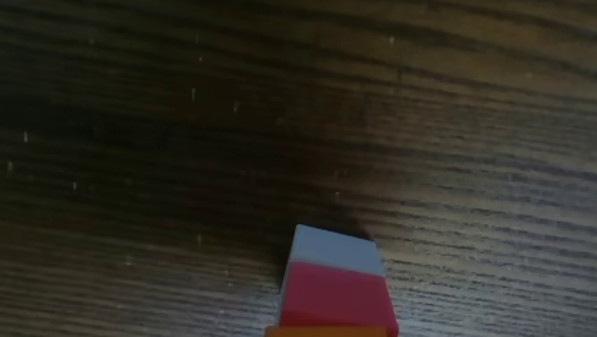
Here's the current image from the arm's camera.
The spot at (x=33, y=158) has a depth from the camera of 0.149 m.
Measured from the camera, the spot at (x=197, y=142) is 0.145 m away.
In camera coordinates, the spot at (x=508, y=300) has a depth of 0.149 m.
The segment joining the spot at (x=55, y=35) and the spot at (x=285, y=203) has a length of 0.083 m.
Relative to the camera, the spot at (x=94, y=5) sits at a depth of 0.140 m.
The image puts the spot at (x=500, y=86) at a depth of 0.138 m.
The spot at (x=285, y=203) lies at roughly 0.147 m from the camera.
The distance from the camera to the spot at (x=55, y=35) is 0.142 m.
